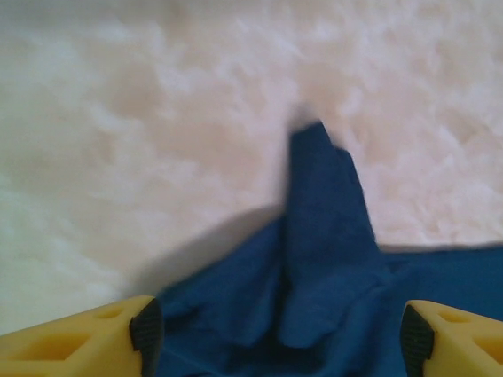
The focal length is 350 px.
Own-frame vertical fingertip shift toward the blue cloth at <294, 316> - down
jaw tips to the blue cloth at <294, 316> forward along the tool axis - 4 in
